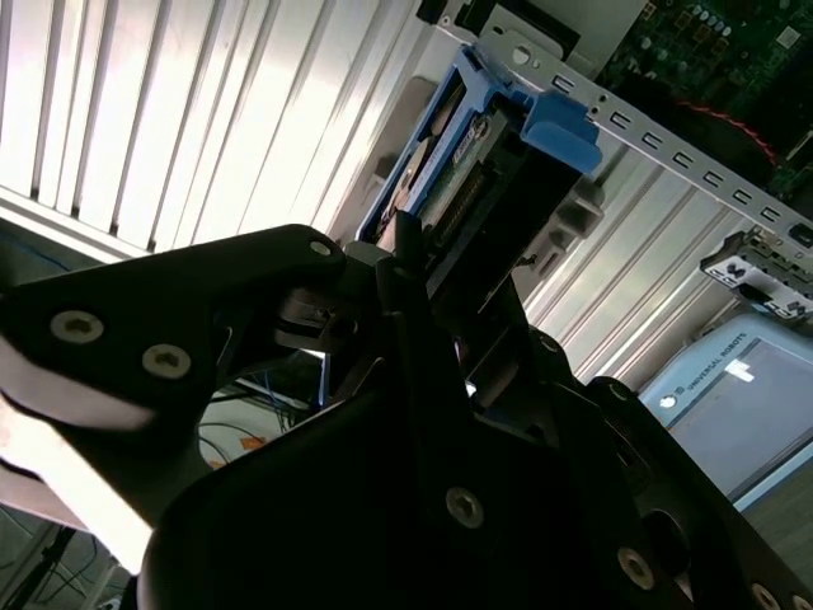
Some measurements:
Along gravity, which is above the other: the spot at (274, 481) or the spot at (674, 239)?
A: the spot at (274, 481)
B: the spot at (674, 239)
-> A: the spot at (274, 481)
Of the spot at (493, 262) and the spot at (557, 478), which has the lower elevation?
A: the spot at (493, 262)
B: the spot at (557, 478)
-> A: the spot at (493, 262)
